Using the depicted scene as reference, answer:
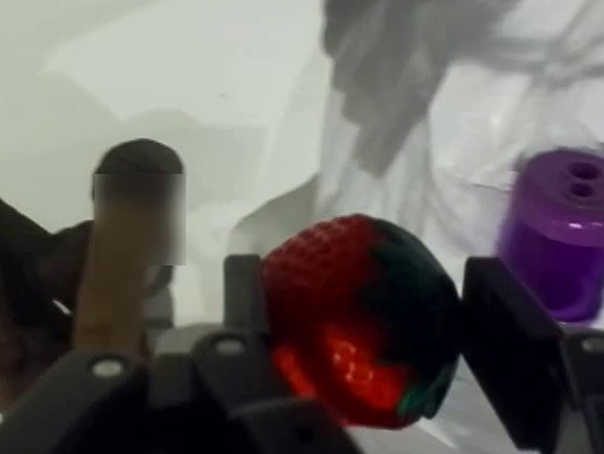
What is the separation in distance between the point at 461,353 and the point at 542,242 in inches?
6.04

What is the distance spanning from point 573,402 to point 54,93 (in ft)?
0.753

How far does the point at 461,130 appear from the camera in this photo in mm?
315

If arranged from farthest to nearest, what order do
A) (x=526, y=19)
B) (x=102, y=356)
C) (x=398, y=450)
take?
(x=398, y=450), (x=526, y=19), (x=102, y=356)

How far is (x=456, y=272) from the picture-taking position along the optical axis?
1.160 feet

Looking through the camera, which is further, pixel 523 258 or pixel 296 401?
pixel 523 258

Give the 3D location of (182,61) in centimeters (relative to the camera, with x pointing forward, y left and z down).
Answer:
(28.6, 4.3, -6.0)

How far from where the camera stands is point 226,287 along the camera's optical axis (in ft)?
0.498

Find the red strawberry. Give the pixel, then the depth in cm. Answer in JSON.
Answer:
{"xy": [344, 334], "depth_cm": 15.6}

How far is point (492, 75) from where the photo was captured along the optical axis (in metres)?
0.301

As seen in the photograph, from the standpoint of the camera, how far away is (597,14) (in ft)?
0.945

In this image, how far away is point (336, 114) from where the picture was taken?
1.002ft

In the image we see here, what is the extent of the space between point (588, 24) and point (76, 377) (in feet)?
0.783

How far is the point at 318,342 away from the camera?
0.156m

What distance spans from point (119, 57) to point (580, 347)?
203mm

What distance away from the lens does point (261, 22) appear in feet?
0.917

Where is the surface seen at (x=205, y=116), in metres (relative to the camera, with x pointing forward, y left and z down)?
(0.303, 0.037, -0.042)

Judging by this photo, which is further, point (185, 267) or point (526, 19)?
point (185, 267)
